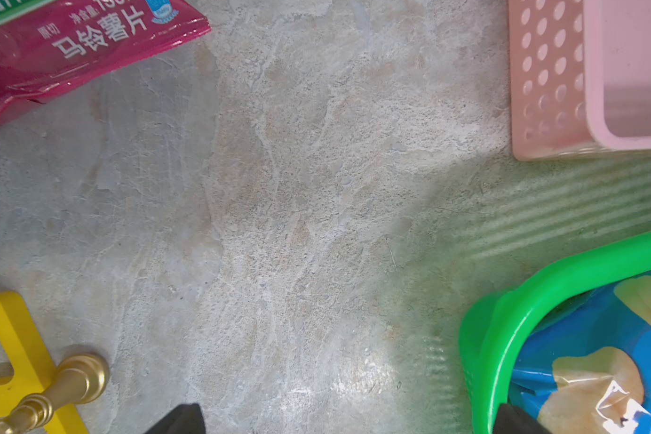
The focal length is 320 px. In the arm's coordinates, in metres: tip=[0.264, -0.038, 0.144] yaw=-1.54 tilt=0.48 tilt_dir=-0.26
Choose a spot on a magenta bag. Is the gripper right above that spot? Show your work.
Magenta bag: at (8, 28)
Going straight down, the gripper lands at: (323, 306)
Offset right in the image ≈ -0.150 m
Offset up in the image ≈ 0.141 m
Image right, in the arm's axes = (cos(yaw), sin(yaw)) = (cos(-1.54), sin(-1.54)) = (0.031, -1.000)
Image up, in the arm's axes = (-sin(yaw), cos(yaw)) = (1.000, 0.031)
Move = offset right × image right + offset up × image up = -0.150 × (0.031, -1.000) + 0.141 × (1.000, 0.031) = (0.136, 0.154) m
Target = tip + move = (0.264, -0.038) + (0.136, 0.154) = (0.400, 0.116) m
Distance to move = √(0.136² + 0.154²) = 0.205 m
Lined up (within 0.02 m)? 0.205 ≥ 0.02, so no
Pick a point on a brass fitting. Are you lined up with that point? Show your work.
Brass fitting: at (80, 380)
Going straight down, the gripper lands at: (323, 306)
Offset right in the image ≈ -0.149 m
Offset up in the image ≈ -0.033 m
Image right, in the arm's axes = (cos(yaw), sin(yaw)) = (cos(-1.54), sin(-1.54)) = (0.031, -1.000)
Image up, in the arm's axes = (-sin(yaw), cos(yaw)) = (1.000, 0.031)
Move = offset right × image right + offset up × image up = -0.149 × (0.031, -1.000) + (-0.033) × (1.000, 0.031) = (-0.038, 0.148) m
Target = tip + move = (0.264, -0.038) + (-0.038, 0.148) = (0.226, 0.110) m
Distance to move = √((-0.038)² + 0.148²) = 0.153 m
Lined up (within 0.02 m)? 0.153 ≥ 0.02, so no
